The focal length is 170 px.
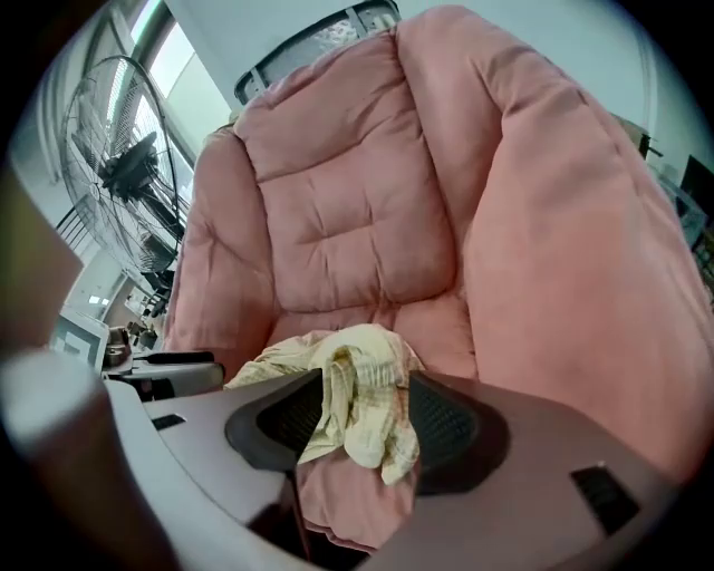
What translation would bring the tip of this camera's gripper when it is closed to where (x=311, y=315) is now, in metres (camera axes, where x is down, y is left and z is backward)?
(0.006, 0.092, -0.237)

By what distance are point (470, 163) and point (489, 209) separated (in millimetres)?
64

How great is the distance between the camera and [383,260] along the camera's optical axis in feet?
0.893

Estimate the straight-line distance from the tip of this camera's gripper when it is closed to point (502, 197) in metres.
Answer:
0.188

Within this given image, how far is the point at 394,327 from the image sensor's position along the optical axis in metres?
0.276

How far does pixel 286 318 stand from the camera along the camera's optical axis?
1.137ft

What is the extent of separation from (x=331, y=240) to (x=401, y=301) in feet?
0.555

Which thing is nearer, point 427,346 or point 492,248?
point 492,248

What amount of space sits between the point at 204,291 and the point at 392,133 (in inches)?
16.49

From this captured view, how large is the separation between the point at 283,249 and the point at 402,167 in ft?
0.868

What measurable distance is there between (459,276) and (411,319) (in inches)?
3.88

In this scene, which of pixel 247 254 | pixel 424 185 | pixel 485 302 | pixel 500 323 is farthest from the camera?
pixel 247 254

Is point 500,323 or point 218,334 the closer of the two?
point 500,323

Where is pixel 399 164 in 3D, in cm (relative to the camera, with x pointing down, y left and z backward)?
(-18.2, -6.1, -21.6)

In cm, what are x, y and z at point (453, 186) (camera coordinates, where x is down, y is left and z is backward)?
(-12.7, -11.9, -18.0)

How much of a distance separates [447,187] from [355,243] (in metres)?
0.171

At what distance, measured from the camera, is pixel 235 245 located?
30.1 cm

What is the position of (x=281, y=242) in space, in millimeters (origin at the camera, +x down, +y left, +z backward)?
(-92, 160, -326)

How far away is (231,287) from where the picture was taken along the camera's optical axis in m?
0.280

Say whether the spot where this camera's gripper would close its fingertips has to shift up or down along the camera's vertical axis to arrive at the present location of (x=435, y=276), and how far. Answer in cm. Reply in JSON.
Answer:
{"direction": "up", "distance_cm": 6.9}

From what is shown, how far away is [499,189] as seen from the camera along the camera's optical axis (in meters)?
0.114

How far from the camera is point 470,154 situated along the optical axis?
0.139 meters

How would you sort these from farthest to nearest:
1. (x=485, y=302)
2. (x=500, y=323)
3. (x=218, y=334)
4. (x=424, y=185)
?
(x=218, y=334) → (x=424, y=185) → (x=485, y=302) → (x=500, y=323)

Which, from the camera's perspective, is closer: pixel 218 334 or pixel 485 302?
pixel 485 302

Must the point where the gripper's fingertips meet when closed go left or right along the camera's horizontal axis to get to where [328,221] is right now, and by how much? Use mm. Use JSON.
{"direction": "left", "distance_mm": 50}

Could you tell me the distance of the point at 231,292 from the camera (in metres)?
0.277

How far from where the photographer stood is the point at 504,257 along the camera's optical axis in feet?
0.383
